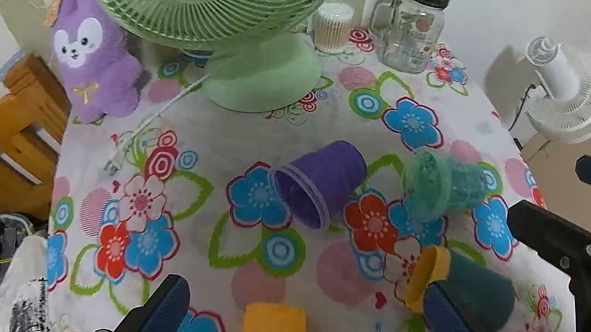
direction to move the purple plush toy to reach the purple cup, left or right: right
In image terms, the vertical direction the purple plush toy must move to reach the purple cup is down.
